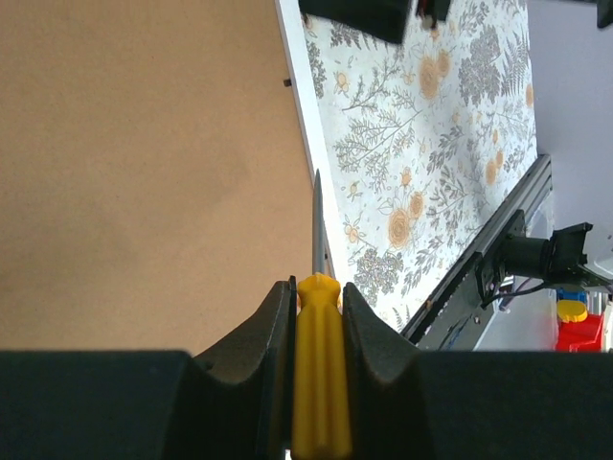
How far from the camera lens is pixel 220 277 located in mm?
256

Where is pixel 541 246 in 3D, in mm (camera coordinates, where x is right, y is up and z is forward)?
(348, -25, 590)

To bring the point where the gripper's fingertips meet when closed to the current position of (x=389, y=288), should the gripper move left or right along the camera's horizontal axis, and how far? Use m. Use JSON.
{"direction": "right", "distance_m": 0.082}

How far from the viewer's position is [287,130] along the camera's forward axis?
0.939 ft

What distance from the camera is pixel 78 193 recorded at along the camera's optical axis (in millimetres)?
195

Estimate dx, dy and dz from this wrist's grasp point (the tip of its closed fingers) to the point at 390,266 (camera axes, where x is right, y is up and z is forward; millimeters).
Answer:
(82, -18, 274)

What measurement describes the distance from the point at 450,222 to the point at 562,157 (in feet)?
1.541

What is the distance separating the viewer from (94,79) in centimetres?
19.8

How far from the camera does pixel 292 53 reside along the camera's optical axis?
29.3 centimetres

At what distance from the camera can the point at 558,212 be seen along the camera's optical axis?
34.45 inches

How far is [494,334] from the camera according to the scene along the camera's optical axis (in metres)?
0.658

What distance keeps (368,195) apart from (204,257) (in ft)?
0.623

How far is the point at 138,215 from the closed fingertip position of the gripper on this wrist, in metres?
0.117

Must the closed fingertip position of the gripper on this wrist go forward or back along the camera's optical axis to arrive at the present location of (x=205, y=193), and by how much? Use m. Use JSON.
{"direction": "forward", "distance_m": 0.093}

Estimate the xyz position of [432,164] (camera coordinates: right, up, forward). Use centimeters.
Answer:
(14.7, 7.6, 47.2)

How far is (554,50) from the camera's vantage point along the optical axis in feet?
2.357

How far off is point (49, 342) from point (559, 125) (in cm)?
88.8

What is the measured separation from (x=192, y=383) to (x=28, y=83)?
0.635 ft

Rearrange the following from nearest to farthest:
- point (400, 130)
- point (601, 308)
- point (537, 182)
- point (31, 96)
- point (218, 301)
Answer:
point (31, 96) < point (218, 301) < point (400, 130) < point (537, 182) < point (601, 308)

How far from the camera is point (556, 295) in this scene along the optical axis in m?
0.947

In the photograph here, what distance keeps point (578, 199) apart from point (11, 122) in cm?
96.0

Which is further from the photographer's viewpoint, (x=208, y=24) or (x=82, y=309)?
(x=208, y=24)

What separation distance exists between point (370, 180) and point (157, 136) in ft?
0.716

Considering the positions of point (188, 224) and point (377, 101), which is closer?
point (188, 224)

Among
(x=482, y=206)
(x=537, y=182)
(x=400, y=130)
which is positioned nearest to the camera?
(x=400, y=130)

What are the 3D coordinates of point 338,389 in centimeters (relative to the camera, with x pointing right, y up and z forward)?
(0.8, -3.9, 9.9)

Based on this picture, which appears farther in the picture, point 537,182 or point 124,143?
point 537,182
